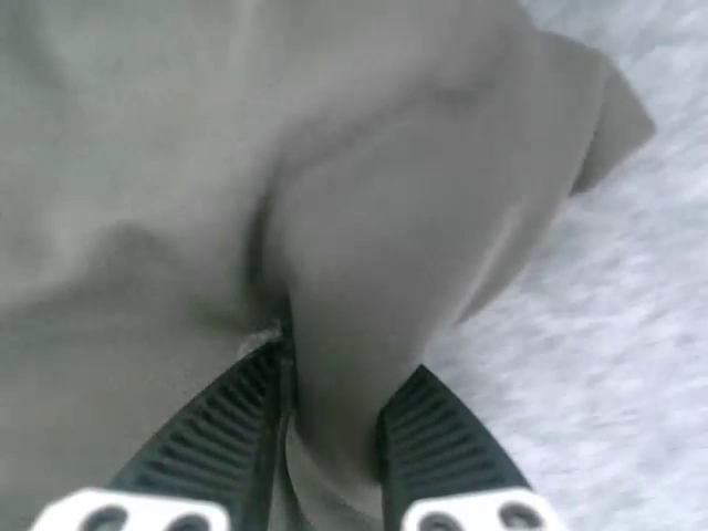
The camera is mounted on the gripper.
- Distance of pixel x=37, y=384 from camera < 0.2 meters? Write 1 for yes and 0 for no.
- 1
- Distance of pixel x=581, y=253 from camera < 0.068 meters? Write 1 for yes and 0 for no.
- 0
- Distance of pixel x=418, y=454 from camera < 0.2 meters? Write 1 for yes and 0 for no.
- 1
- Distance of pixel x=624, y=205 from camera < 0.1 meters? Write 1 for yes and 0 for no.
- 0
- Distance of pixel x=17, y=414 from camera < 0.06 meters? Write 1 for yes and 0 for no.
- 0
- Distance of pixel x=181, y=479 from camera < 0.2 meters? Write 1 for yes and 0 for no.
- 1
